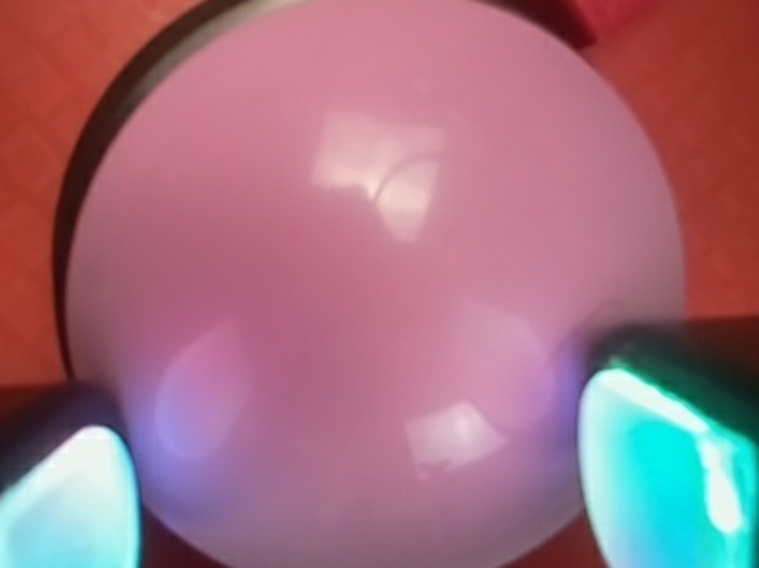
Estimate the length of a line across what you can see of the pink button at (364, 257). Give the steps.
True span ≈ 6.8 cm
Endpoints: (208, 554), (498, 5)
Span in pixels = sqrt((498 - 208)^2 + (554 - 5)^2) = 621 px
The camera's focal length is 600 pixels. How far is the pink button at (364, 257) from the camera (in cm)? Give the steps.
Depth = focal length * true span / span in pixels = 600 * 6.8 / 621 = 6.6 cm
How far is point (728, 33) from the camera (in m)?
0.102
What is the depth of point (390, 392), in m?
0.062
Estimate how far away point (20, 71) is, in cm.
8.1
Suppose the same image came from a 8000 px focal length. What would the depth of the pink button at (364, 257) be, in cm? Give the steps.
Depth = focal length * true span / span in pixels = 8000 * 6.8 / 621 = 87.6 cm
